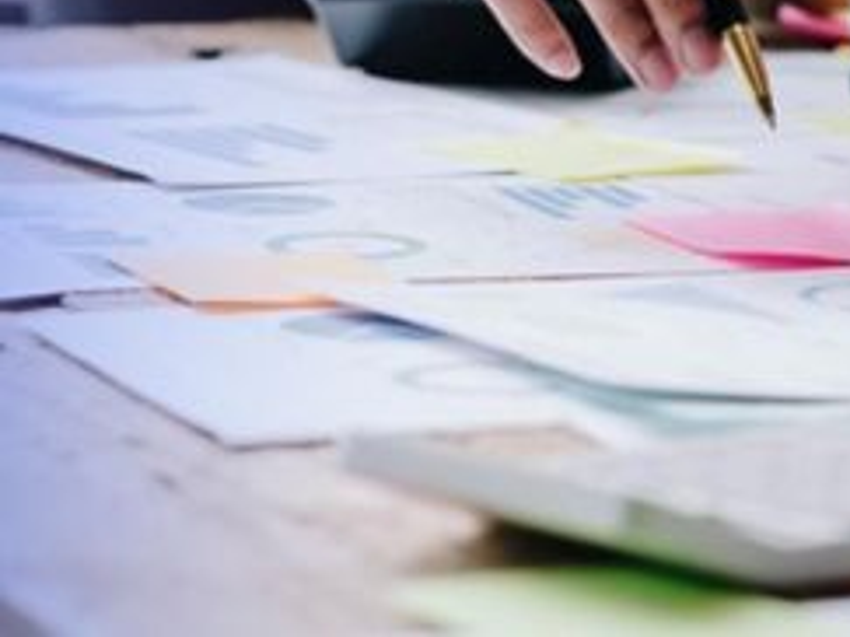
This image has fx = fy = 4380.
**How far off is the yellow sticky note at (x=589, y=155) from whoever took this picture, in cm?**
approx. 132.0 cm

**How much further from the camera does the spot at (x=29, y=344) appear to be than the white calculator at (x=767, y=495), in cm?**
approx. 15.4 cm

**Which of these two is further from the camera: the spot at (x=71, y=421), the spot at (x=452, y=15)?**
the spot at (x=452, y=15)

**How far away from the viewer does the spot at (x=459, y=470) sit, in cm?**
approx. 87.9 cm

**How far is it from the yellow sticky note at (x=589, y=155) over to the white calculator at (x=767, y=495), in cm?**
approx. 46.3 cm

